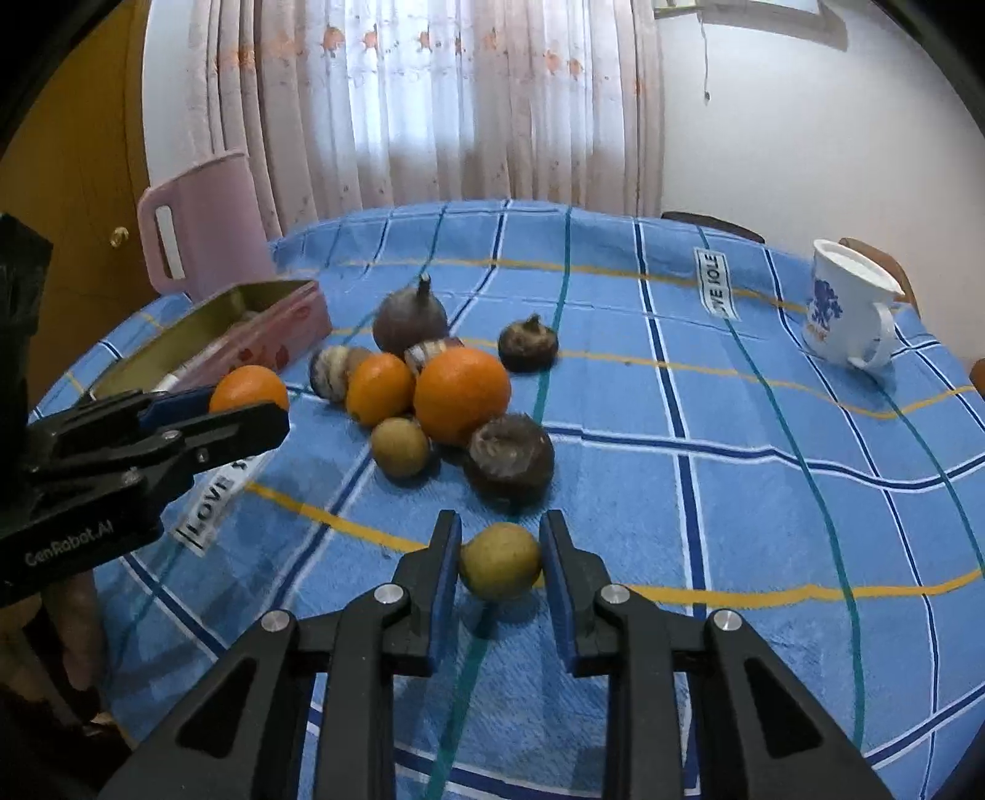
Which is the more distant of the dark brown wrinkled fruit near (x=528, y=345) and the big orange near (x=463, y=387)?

The dark brown wrinkled fruit is the more distant one.

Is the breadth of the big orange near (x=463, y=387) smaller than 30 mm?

No.

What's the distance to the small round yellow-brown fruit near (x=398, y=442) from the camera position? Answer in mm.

Roughly 159 mm.

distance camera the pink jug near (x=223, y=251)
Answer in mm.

It's about 364 mm away.

